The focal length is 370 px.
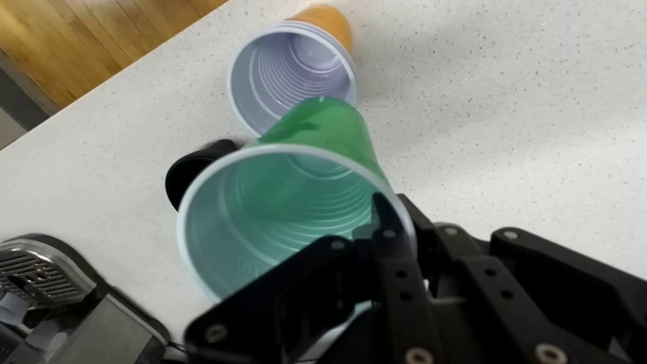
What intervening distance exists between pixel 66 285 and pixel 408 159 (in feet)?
2.077

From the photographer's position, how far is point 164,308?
0.734 m

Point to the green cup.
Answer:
(324,123)

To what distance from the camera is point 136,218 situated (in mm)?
577

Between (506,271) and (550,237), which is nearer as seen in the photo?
(506,271)

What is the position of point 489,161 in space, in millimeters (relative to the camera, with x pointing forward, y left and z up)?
(413, -181, 19)

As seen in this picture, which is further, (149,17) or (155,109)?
(149,17)

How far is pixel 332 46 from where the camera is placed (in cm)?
23.7

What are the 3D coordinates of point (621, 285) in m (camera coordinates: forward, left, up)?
(0.096, -0.077, -0.028)

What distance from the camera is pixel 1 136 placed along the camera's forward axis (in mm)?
1460

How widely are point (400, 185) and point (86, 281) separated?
586mm

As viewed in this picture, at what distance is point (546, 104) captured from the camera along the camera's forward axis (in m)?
0.364

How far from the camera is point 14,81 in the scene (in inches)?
60.42

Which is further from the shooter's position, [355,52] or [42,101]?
[42,101]

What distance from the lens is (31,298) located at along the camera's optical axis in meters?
0.703

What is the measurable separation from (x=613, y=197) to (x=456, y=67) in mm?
243

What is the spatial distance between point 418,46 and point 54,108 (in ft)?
5.850

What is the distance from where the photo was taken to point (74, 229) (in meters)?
0.621
